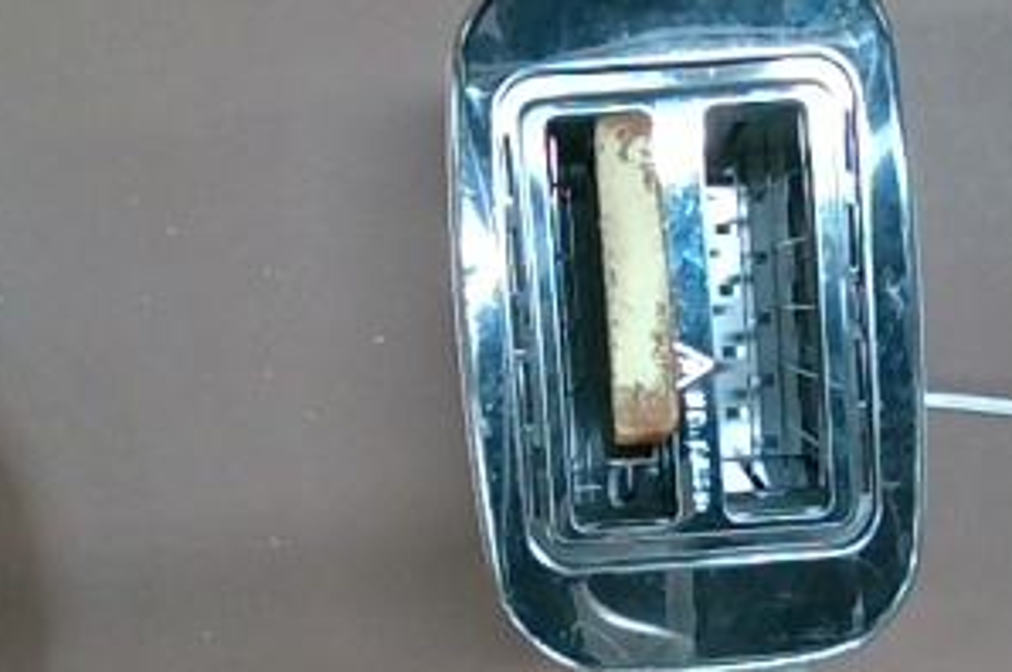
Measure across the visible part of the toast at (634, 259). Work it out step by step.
Real span ~ 10.7 cm
Opposite edges: (624, 112), (647, 447)
Apparent span = sqrt((647 - 624)**2 + (447 - 112)**2) = 336 px
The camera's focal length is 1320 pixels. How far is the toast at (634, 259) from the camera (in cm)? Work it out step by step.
Distance = focal length * real span / apparent span = 1320 * 10.7 / 336 = 42.0 cm
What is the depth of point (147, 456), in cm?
62.5
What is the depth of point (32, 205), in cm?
61.3
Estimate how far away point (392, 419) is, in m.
0.623
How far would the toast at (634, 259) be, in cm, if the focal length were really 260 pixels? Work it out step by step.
Distance = focal length * real span / apparent span = 260 * 10.7 / 336 = 8.3 cm
